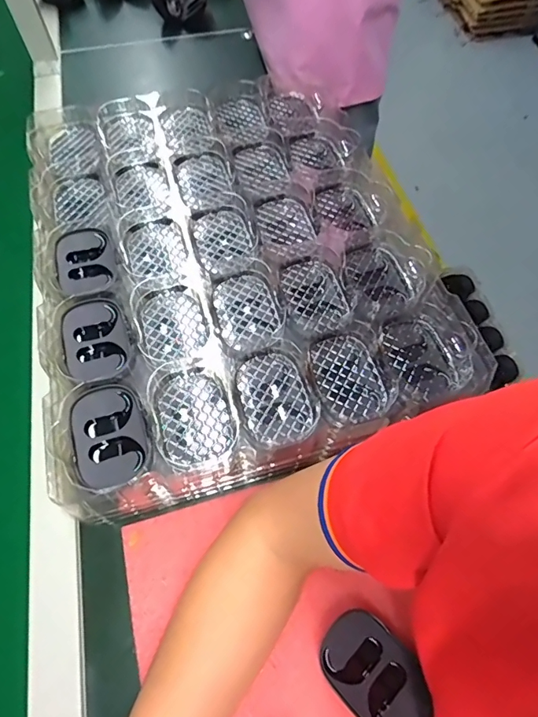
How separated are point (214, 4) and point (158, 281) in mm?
788

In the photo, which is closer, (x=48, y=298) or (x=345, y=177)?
(x=48, y=298)

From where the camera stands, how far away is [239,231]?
0.499 meters

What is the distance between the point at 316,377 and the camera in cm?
41.2

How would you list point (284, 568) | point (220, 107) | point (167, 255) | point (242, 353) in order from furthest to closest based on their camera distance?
point (220, 107) → point (167, 255) → point (242, 353) → point (284, 568)

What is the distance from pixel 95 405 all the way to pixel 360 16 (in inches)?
23.64

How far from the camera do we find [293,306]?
0.450 meters

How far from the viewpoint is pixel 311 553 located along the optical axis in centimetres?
31.4

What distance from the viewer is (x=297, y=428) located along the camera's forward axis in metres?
0.391

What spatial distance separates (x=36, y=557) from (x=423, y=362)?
392mm

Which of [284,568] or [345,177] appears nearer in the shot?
[284,568]

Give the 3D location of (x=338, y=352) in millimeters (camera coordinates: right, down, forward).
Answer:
(66, -6, 424)

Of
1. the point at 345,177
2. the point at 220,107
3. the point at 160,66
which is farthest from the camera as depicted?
the point at 160,66

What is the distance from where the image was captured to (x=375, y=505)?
0.826 feet

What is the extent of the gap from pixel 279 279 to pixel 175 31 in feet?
2.047

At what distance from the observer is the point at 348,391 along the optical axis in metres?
0.407

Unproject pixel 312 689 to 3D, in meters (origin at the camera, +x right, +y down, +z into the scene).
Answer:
(0.033, 0.251, 0.336)

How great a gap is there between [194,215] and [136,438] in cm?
26.9

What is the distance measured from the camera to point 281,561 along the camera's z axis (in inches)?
12.39

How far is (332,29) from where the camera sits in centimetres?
60.7

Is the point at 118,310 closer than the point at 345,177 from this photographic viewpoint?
Yes

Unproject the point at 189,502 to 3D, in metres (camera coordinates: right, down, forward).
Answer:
(-0.073, 0.131, 0.403)

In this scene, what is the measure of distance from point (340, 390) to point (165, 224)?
0.275 metres
